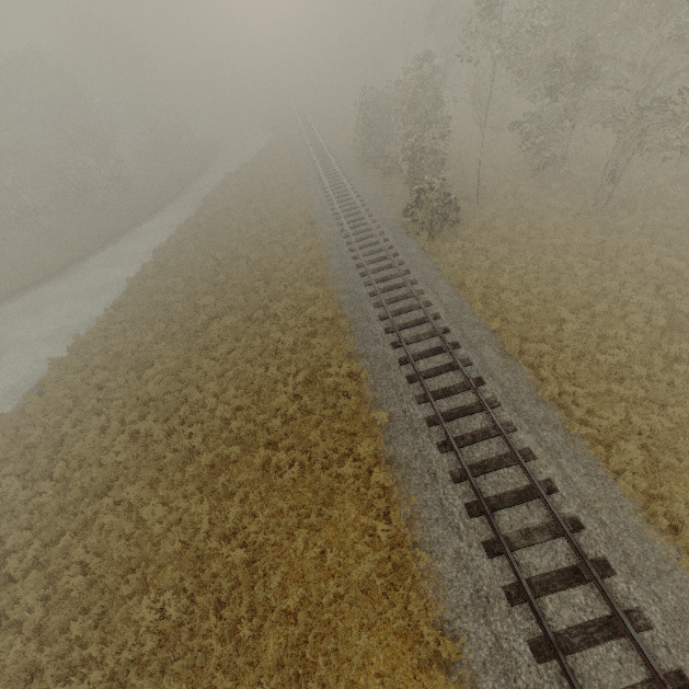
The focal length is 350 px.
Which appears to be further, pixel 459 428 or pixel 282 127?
pixel 282 127

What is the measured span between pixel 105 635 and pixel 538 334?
685 inches

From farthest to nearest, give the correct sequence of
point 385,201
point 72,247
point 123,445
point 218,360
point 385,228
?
point 72,247 → point 385,201 → point 385,228 → point 218,360 → point 123,445

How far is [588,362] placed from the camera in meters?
12.7

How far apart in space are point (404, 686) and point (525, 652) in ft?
9.17

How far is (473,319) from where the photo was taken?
49.4 feet

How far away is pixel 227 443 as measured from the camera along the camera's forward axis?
13371mm

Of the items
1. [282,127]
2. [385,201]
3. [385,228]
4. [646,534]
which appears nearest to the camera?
[646,534]

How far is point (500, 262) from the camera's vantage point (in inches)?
699

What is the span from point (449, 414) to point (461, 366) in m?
2.06

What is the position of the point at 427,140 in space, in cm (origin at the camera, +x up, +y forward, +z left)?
(1269, 2185, -517)

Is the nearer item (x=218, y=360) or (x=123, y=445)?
(x=123, y=445)

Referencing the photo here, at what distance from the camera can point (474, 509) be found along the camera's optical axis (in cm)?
952

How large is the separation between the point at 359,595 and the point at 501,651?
334 centimetres

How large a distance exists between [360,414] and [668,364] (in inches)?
428

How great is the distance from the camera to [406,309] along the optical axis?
53.0ft

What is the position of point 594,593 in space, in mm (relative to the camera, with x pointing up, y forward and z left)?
(-5548, 7845, -5572)

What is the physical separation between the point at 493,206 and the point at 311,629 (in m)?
22.8

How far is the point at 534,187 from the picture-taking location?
22260 mm

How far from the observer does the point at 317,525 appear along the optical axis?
10.6m

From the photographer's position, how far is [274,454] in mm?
12810

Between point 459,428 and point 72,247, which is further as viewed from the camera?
point 72,247
